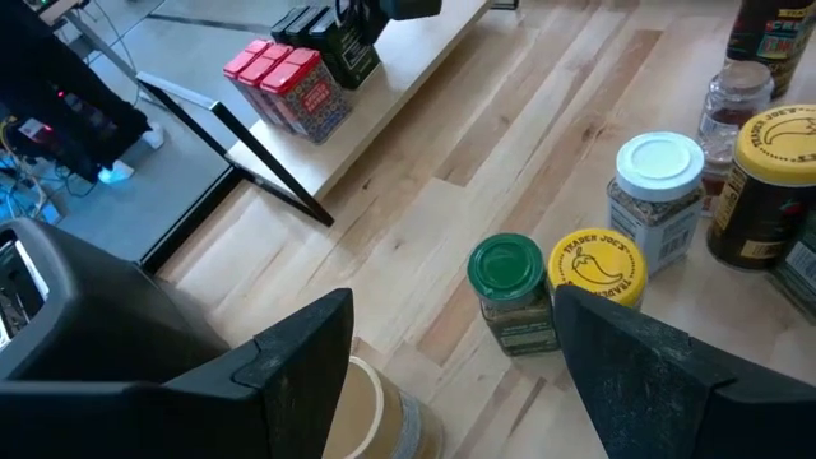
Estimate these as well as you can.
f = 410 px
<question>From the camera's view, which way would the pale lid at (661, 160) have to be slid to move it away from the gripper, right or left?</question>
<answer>right</answer>
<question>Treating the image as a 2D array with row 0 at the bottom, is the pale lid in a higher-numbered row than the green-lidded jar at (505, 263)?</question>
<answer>yes</answer>
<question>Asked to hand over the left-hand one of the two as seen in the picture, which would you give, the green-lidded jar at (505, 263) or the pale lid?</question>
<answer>the green-lidded jar</answer>
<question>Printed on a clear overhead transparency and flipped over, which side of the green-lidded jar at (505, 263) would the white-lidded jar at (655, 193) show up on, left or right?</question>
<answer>left</answer>
